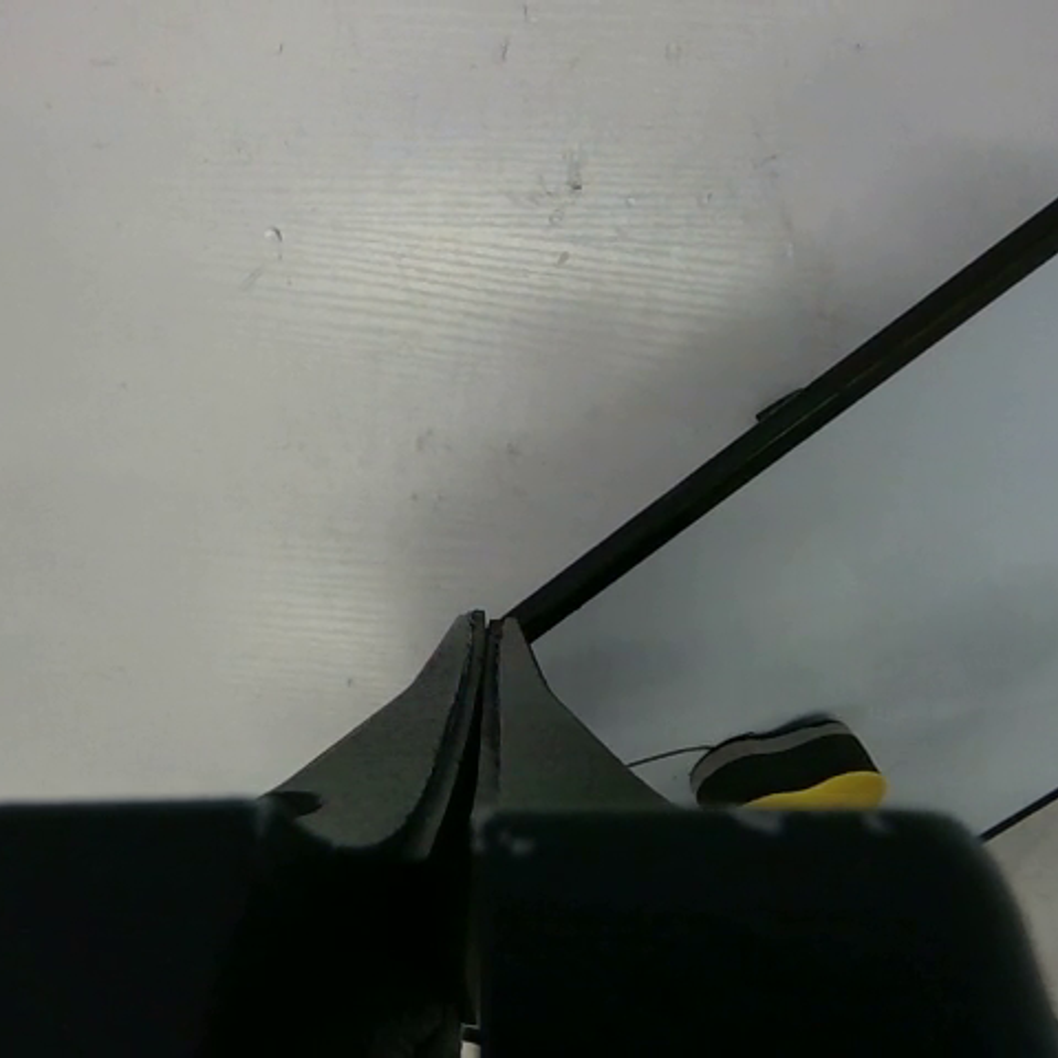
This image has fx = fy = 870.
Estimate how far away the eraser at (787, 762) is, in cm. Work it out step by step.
Real size: about 3.9 cm
Edge pixels: (695, 762), (873, 762)
Apparent size = 873 - 695 = 178 px
Distance from the camera = focal length * real size / apparent size = 870 * 3.9 / 178 = 19.1 cm
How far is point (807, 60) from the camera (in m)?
0.257
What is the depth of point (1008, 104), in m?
0.256
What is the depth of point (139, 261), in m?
0.283
